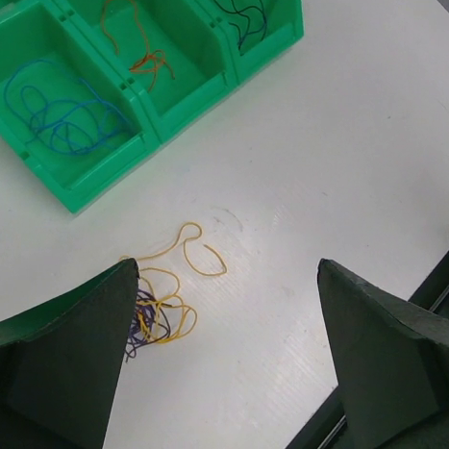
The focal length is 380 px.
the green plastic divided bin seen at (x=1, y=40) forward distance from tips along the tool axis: 29.0 centimeters
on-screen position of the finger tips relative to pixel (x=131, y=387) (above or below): above
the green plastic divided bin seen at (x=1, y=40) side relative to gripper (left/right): left
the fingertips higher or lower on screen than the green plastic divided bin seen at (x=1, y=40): lower
